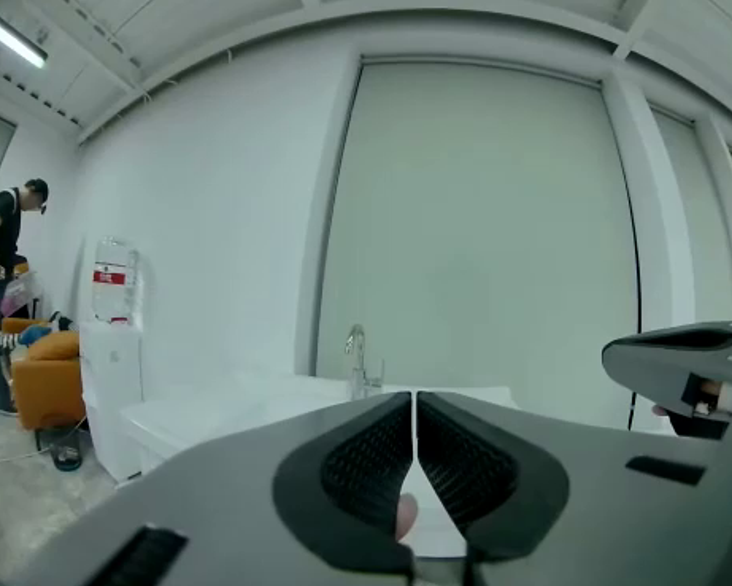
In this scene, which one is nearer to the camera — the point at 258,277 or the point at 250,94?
the point at 258,277

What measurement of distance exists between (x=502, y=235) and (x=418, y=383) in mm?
713

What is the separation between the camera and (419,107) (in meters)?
1.009

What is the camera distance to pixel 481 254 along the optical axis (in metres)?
0.896

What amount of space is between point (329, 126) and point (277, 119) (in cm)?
29.9

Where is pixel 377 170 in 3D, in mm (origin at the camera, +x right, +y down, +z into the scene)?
(36, -566, 1033)

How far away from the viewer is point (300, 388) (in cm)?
82.6

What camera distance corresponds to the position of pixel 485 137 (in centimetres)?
91.9

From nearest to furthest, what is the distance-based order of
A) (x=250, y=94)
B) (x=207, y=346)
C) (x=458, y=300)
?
(x=458, y=300) < (x=207, y=346) < (x=250, y=94)

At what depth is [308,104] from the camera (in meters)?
0.972

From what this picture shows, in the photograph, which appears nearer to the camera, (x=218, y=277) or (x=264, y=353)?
(x=264, y=353)

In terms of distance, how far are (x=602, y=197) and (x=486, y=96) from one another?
0.824 meters

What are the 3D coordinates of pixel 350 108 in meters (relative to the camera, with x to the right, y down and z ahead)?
(-0.126, -0.979, 1.094)

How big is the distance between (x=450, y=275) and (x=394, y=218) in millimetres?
344

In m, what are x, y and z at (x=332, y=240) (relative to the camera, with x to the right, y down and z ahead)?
(-0.151, -0.229, 1.057)

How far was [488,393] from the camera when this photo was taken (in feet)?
2.369

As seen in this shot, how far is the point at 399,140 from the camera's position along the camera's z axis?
102.0 cm

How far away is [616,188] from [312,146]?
1.523m

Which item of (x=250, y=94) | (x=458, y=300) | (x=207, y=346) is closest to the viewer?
(x=458, y=300)

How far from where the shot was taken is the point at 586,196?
0.779 m

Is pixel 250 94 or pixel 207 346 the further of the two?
pixel 250 94

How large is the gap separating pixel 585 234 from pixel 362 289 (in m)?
1.048

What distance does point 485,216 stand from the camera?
0.901 m
